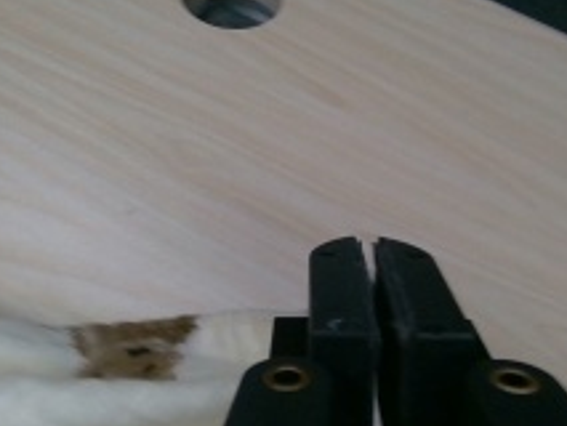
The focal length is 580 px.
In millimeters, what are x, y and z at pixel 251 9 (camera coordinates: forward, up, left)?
(307, 106, 16)

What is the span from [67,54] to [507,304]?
21.2cm

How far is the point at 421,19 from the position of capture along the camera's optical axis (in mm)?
300

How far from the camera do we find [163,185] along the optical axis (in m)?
0.23

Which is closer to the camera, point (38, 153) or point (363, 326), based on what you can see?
point (363, 326)

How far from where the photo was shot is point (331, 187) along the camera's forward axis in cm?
23.6

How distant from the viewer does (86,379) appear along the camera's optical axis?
185mm

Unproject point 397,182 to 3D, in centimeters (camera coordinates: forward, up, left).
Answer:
(24.1, 1.3, -4.8)

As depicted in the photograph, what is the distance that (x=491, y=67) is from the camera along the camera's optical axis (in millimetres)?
286

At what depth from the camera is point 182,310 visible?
201 mm

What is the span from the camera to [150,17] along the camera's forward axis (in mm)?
280

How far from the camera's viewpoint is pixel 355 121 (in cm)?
25.7

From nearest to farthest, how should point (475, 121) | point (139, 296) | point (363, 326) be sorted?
point (363, 326) < point (139, 296) < point (475, 121)

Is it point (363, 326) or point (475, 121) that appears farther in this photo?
point (475, 121)

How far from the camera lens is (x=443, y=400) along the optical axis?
7.1 cm

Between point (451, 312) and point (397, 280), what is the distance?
1.1cm

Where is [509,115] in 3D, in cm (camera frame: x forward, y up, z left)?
(26.9, 4.5, -10.6)

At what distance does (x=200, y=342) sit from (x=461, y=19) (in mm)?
218

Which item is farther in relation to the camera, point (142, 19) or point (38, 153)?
point (142, 19)

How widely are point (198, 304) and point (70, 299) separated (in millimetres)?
43

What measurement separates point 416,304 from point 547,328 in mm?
157

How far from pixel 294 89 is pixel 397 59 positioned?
0.185 ft

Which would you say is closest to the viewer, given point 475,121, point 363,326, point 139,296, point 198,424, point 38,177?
point 363,326
